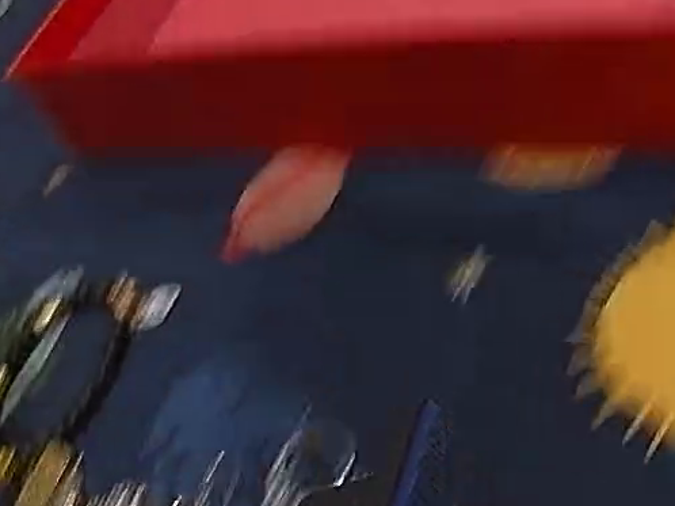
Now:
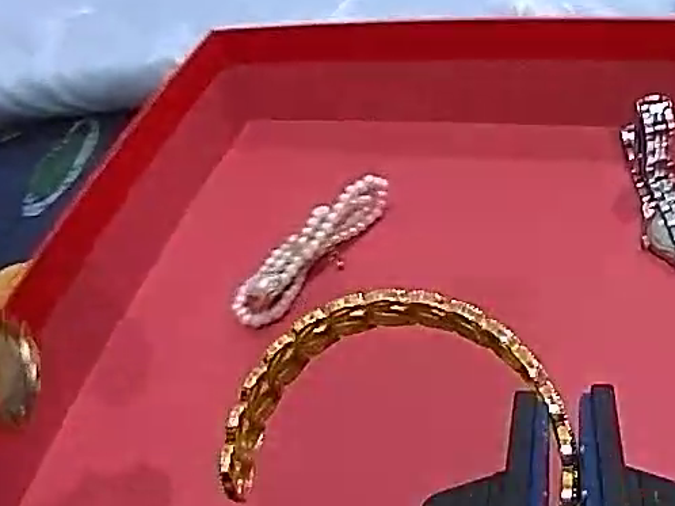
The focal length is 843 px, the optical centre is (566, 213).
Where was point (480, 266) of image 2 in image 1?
out of view
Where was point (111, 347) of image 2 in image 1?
out of view
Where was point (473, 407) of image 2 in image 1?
out of view
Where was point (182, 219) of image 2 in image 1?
out of view
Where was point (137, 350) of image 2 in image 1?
out of view
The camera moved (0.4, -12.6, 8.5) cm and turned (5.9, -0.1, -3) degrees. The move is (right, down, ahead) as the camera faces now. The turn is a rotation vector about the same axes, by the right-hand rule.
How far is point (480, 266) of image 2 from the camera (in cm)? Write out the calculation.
Same point in image 1: out of view, so can't triangulate
Depth ≈ 27.8 cm
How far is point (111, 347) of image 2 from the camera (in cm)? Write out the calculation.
Same point in image 1: out of view, so can't triangulate
Depth ≈ 27.1 cm
